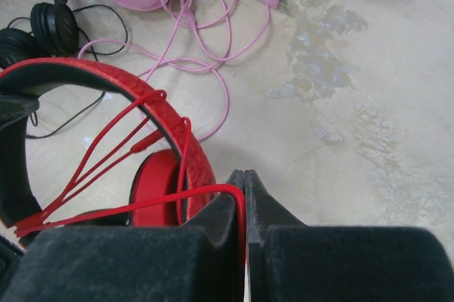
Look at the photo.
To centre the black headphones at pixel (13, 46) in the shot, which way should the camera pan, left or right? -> left
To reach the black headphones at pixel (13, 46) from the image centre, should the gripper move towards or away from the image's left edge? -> towards
